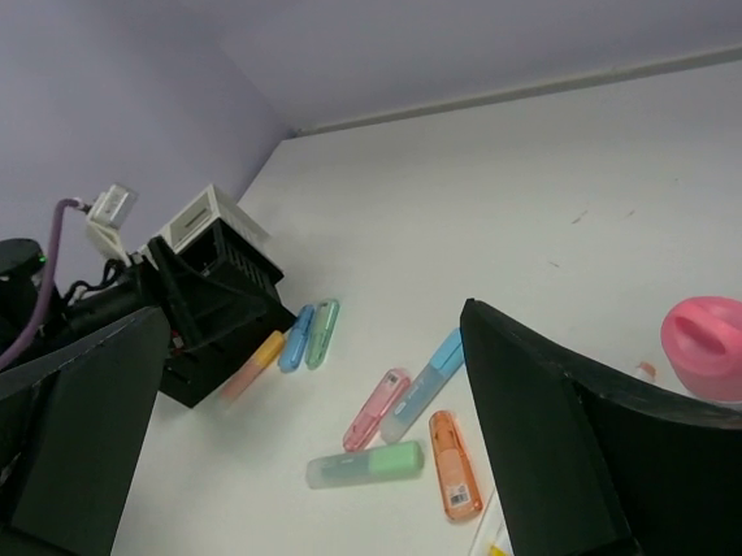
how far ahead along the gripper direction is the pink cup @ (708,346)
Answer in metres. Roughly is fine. About 0.03 metres
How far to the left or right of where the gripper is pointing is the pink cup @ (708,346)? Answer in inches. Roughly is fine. Right: 7 inches
